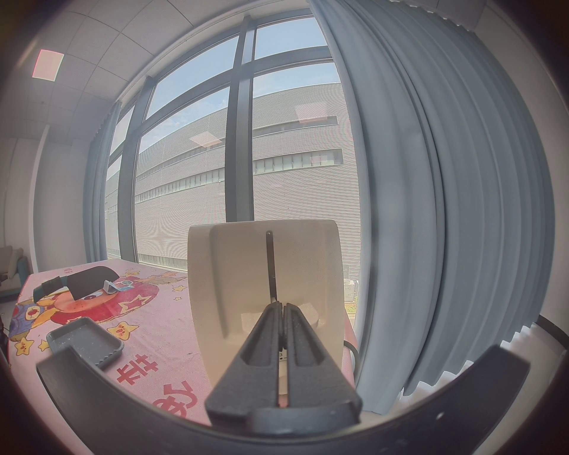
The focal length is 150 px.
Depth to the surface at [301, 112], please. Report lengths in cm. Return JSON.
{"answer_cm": 60.1}

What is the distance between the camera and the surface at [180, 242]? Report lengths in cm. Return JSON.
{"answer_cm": 87.7}

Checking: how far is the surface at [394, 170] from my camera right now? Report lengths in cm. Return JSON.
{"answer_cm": 35.5}

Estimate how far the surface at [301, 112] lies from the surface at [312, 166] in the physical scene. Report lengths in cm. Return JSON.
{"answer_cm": 26.9}

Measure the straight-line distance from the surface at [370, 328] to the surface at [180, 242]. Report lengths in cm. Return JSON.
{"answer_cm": 108.2}

